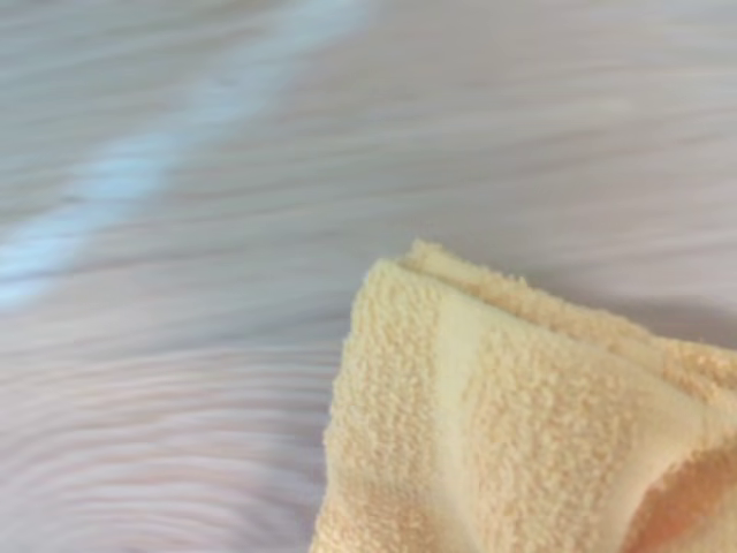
Operator: How far does the surface at (43, 378) lie from the point of view of this shot?
Robot: 19.2 cm
Operator: Checking: how far is the surface at (275, 219) from my camera right now?
Robot: 18.7 cm
Operator: How much is the distance from the surface at (275, 219) to the surface at (314, 83)?
Robot: 3.8 cm
Operator: Does the surface at (314, 83) lie beyond 12 cm of the camera? (Y/N)
Robot: Y
Operator: I'd like to know the distance between the surface at (227, 224) and the surface at (43, 378).
Robot: 6.7 cm
Operator: quick q: the surface at (127, 422) under 10 cm from the cam? (Y/N)
Robot: N
Operator: Camera-to-surface at (227, 224) range?
Robot: 18.8 cm
Operator: Guess how far the surface at (646, 204) is from the lens.
Robot: 17.7 cm
